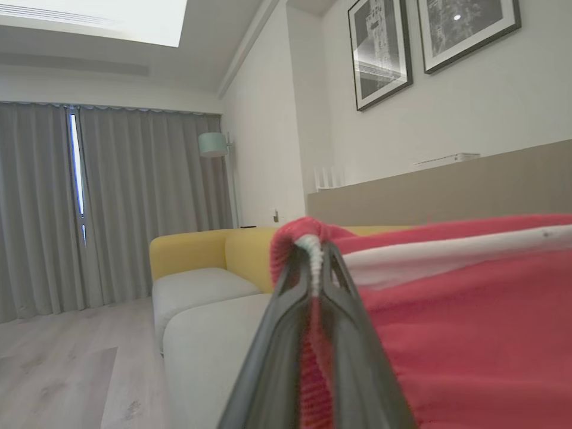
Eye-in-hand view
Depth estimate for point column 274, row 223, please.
2.36 m
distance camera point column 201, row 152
3.07 m
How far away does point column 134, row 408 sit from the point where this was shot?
1.19 m
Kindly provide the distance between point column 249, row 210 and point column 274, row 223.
0.63 m
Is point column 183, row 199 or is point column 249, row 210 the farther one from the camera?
Point column 183, row 199
